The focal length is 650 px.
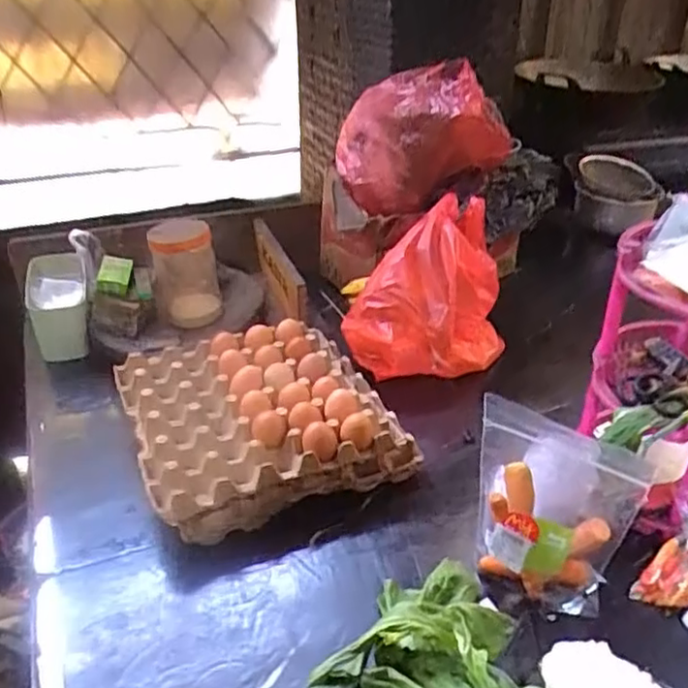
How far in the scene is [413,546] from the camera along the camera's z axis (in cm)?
73.7

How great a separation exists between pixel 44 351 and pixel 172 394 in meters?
0.32

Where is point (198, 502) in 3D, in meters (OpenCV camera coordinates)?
(-0.160, 0.174, 0.711)

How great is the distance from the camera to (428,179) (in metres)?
1.08

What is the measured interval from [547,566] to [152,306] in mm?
681

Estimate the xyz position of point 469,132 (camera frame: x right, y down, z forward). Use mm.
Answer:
(197, -333, 1020)

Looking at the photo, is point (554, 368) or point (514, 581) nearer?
point (514, 581)

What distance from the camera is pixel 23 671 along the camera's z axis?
1.44m

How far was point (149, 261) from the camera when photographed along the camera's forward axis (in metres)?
1.04

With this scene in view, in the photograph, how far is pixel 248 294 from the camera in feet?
3.84

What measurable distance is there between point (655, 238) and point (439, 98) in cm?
42.6

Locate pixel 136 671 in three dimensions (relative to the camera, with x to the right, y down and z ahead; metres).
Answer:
(-0.195, 0.307, 0.609)

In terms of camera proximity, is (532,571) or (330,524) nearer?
(532,571)

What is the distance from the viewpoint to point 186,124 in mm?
1778

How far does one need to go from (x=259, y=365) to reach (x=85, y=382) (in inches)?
12.99

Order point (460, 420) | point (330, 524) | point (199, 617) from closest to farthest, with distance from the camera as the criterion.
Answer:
1. point (199, 617)
2. point (330, 524)
3. point (460, 420)

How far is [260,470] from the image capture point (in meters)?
0.73

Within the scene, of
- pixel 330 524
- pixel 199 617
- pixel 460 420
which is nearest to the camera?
pixel 199 617

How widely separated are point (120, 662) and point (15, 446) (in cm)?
115.3

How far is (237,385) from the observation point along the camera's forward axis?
84.7cm

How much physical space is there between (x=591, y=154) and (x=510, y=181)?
21.30 inches

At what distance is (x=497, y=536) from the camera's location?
0.67 meters

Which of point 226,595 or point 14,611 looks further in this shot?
point 14,611
